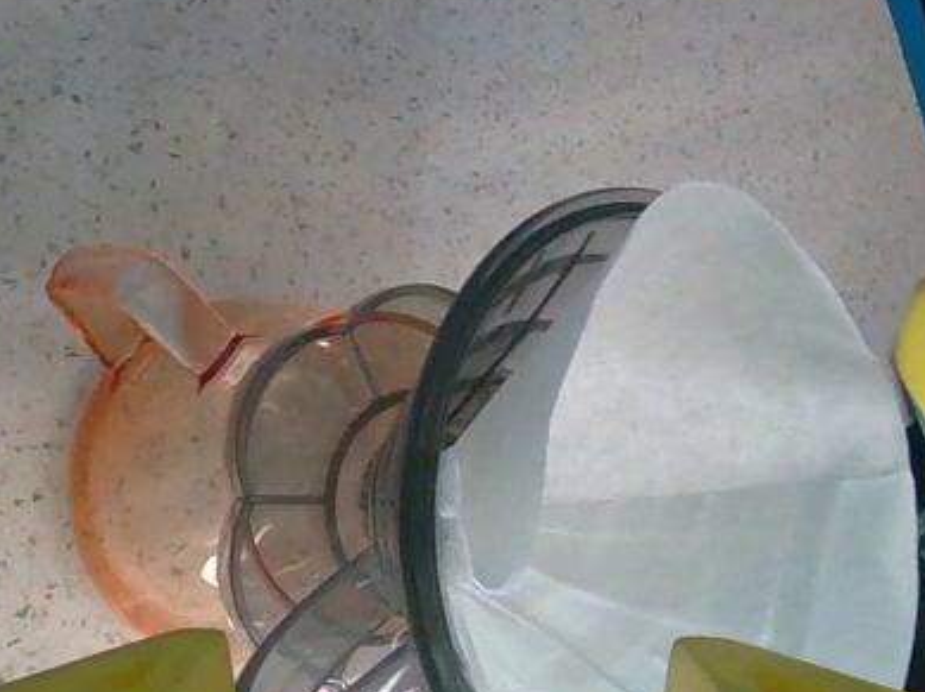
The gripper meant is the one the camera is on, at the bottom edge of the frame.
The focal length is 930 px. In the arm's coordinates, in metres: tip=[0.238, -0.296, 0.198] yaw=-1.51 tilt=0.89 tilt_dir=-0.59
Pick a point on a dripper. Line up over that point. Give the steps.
Dripper: at (426, 488)
Going straight down, the gripper lands at: (19, 584)
Offset right in the picture ≈ 0.015 m
Offset up in the picture ≈ 0.021 m
Picture right, in the arm's axes = (cos(yaw), sin(yaw)) = (cos(-1.51), sin(-1.51)) = (0.061, -0.998)
Picture up, in the arm's axes = (-sin(yaw), cos(yaw)) = (0.998, 0.061)
Move = offset right * picture right + offset up * picture up = 0.015 * (0.061, -0.998) + 0.021 * (0.998, 0.061) = (0.022, -0.014) m
Goal = tip + move = (0.238, -0.296) + (0.022, -0.014) = (0.260, -0.310) m
Length of the move = sqrt(0.022^2 + (-0.014)^2) = 0.026 m
Lined up already (within 0.02 m)? 0.026 >= 0.02, so no
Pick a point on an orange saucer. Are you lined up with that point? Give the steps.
Orange saucer: at (127, 500)
Going straight down, the gripper lands at: (19, 584)
Offset right in the picture ≈ 0.025 m
Offset up in the picture ≈ 0.022 m
Picture right, in the arm's axes = (cos(yaw), sin(yaw)) = (cos(-1.51), sin(-1.51)) = (0.061, -0.998)
Picture up, in the arm's axes = (-sin(yaw), cos(yaw)) = (0.998, 0.061)
Move = offset right * picture right + offset up * picture up = 0.025 * (0.061, -0.998) + 0.022 * (0.998, 0.061) = (0.023, -0.024) m
Goal = tip + move = (0.238, -0.296) + (0.023, -0.024) = (0.261, -0.320) m
Length of the move = sqrt(0.023^2 + (-0.024)^2) = 0.033 m
Lined up (within 0.02 m)? 0.033 >= 0.02, so no
